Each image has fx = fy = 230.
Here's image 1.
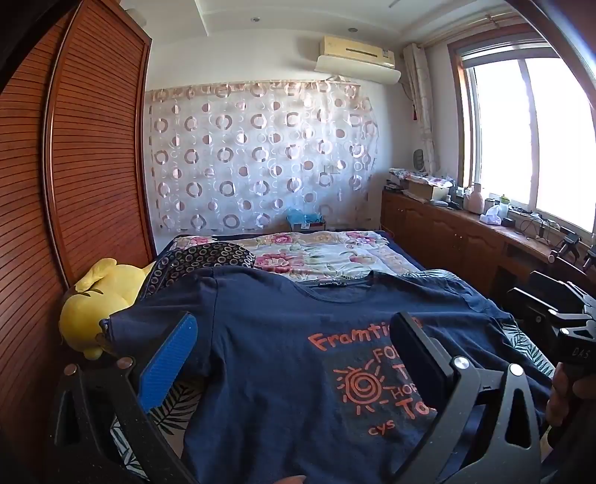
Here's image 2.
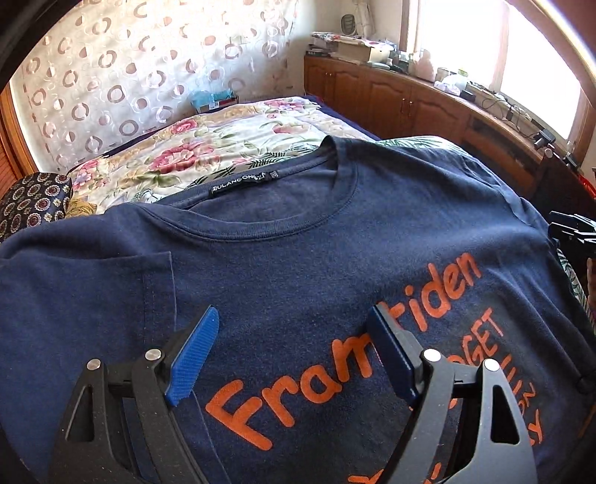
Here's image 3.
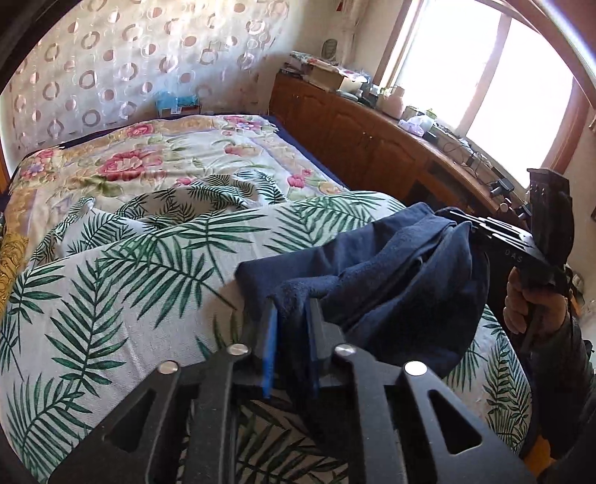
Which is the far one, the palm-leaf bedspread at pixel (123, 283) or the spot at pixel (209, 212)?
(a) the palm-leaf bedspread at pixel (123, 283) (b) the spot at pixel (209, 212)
(b) the spot at pixel (209, 212)
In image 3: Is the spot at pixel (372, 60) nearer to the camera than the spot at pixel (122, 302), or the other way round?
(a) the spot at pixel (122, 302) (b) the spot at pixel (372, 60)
(a) the spot at pixel (122, 302)
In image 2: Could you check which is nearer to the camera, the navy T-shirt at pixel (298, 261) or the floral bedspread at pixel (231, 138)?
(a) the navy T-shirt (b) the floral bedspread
(a) the navy T-shirt
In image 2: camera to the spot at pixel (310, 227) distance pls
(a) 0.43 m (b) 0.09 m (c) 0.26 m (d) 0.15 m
(d) 0.15 m
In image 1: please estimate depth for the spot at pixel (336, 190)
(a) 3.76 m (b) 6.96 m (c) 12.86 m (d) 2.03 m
(d) 2.03 m
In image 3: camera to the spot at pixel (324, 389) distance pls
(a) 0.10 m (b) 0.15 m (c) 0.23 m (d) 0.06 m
(d) 0.06 m
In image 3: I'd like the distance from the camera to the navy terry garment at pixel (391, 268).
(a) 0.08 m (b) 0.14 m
(b) 0.14 m
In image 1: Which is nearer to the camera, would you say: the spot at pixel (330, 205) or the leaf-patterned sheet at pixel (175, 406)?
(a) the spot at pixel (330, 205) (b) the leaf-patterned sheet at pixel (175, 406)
(b) the leaf-patterned sheet at pixel (175, 406)
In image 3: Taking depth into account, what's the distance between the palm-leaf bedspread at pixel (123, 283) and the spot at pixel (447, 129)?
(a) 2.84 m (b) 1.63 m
(b) 1.63 m
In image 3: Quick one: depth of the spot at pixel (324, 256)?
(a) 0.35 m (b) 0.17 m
(b) 0.17 m
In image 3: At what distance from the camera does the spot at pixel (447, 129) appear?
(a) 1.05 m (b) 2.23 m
(a) 1.05 m
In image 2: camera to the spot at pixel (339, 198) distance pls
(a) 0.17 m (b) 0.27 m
(a) 0.17 m
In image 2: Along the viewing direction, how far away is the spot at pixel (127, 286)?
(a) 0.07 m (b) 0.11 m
(b) 0.11 m
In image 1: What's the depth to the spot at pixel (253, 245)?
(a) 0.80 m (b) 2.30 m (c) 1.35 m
(c) 1.35 m
